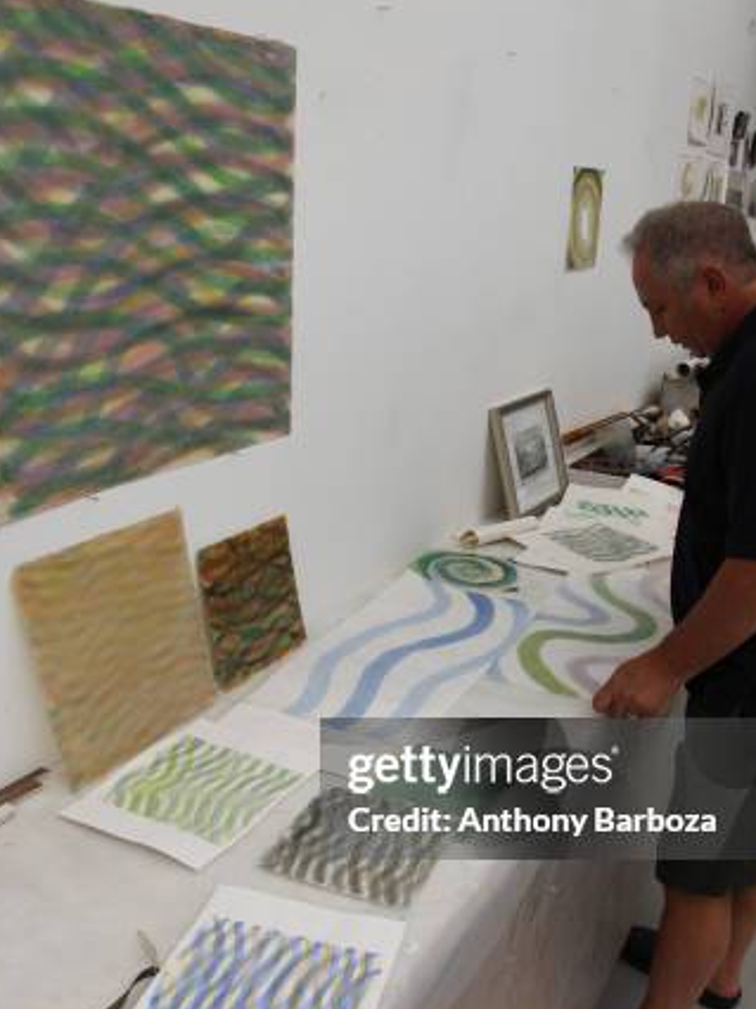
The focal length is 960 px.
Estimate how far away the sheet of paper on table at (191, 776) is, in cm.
127.2
